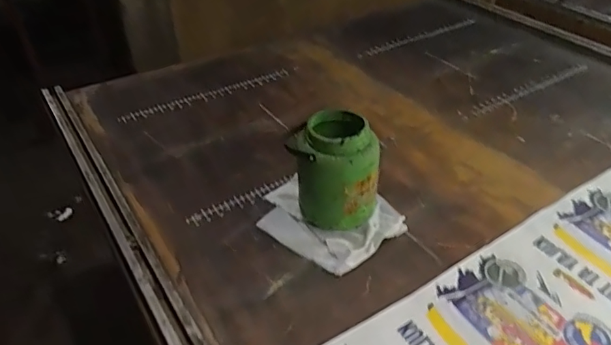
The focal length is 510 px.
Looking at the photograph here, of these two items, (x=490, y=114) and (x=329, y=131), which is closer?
(x=329, y=131)

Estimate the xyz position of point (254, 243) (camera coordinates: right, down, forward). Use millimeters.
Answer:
(-105, 147, 1062)

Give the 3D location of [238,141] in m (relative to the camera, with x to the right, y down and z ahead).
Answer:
(-0.180, -0.084, 1.376)

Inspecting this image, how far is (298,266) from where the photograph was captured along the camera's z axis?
99.3cm

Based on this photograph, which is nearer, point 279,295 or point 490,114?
point 279,295

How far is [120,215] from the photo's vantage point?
1.13 m

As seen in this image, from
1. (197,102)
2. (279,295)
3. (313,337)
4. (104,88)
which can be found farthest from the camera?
(104,88)

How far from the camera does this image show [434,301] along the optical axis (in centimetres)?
89.6

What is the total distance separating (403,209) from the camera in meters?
1.10

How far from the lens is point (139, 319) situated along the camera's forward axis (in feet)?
7.28

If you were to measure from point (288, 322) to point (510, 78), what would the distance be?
47.32 inches

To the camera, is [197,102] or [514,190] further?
[197,102]

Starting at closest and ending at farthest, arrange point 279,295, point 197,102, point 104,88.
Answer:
point 279,295, point 197,102, point 104,88

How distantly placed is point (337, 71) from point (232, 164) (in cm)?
63.8

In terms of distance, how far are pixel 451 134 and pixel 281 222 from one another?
58.3 cm

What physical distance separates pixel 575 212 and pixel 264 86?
101.9 centimetres

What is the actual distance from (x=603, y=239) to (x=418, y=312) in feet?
1.47

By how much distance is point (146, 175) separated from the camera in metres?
1.29

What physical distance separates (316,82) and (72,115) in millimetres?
760

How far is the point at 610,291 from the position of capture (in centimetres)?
90.7

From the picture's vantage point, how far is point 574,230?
1.03m

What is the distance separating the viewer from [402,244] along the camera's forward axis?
1.02 meters

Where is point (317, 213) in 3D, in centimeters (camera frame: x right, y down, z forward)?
(2.6, 8.4, 102.2)
